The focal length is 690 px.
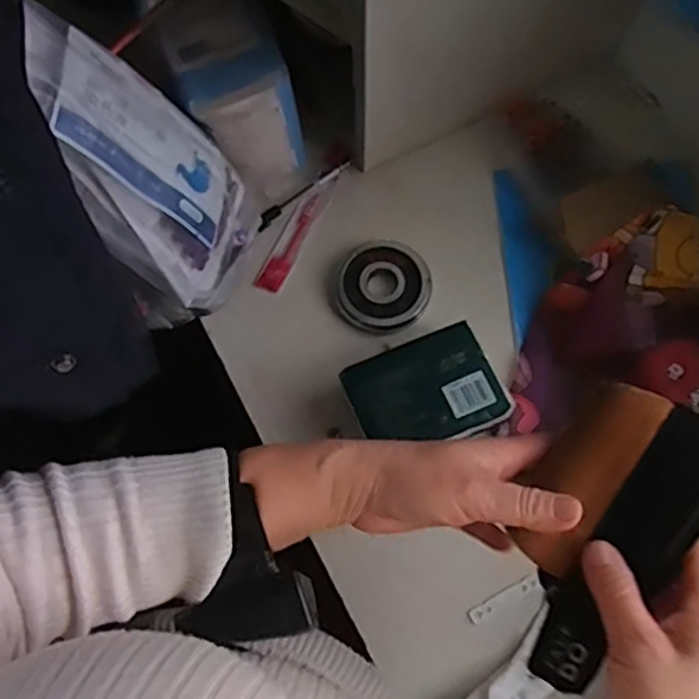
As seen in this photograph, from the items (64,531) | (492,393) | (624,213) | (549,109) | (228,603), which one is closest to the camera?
(64,531)

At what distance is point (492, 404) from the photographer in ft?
1.812

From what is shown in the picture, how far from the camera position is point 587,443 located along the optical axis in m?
0.380

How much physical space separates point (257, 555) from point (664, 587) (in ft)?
0.726

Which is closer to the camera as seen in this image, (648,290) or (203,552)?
(203,552)

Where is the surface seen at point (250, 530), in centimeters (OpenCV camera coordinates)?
(-5.2, 9.5, 35.9)

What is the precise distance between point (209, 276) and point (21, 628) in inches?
9.39

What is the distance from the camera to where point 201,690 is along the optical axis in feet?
0.788

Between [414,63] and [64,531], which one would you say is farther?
[414,63]

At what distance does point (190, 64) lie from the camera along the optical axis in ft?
1.929

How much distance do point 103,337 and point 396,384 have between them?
29.9 centimetres

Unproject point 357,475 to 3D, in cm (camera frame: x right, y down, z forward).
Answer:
(0.4, 6.7, 36.5)

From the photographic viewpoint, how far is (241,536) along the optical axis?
1.177 ft

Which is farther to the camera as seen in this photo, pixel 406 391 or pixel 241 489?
pixel 406 391

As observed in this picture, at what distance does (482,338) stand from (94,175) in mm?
370

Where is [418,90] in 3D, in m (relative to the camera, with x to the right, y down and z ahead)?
(0.064, -0.239, 0.646)

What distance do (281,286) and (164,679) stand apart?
0.445m

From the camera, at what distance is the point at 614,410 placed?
37.6 cm

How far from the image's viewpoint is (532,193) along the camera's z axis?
2.171 feet

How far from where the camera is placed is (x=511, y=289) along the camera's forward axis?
64.8cm

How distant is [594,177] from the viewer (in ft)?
2.123

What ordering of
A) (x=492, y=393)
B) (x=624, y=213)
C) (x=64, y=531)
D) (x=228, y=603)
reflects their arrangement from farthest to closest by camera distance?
(x=624, y=213) → (x=492, y=393) → (x=228, y=603) → (x=64, y=531)

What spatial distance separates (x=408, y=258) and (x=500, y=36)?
220mm
